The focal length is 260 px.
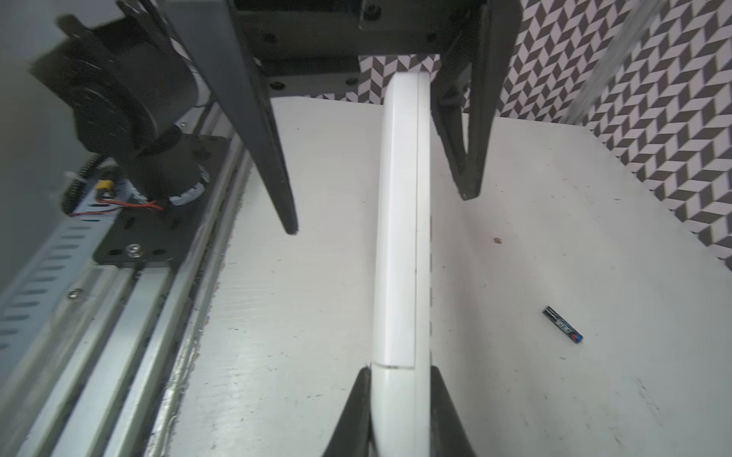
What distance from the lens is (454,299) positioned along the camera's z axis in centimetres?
27.3

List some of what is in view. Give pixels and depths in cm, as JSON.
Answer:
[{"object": "white remote control", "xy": [399, 237], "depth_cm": 7.8}]

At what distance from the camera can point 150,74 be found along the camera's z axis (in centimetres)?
20.7

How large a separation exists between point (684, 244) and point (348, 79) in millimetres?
542

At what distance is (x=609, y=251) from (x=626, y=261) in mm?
22

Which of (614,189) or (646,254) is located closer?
(646,254)

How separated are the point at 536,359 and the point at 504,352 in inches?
1.22

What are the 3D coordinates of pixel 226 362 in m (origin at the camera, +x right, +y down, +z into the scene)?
(-0.138, 0.094, 0.211)

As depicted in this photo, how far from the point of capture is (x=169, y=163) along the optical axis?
25.6cm

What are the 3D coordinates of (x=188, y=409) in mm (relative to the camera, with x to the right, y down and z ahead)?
(-153, 117, 190)

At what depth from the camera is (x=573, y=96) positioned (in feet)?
2.04

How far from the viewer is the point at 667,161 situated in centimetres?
46.5

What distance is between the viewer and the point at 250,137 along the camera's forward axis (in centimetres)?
9.0

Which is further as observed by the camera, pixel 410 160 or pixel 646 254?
pixel 646 254

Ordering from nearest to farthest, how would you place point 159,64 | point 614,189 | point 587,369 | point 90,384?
point 90,384, point 159,64, point 587,369, point 614,189

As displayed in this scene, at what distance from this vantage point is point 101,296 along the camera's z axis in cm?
22.6

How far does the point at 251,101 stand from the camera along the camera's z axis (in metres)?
0.09

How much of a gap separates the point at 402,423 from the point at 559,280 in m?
0.32
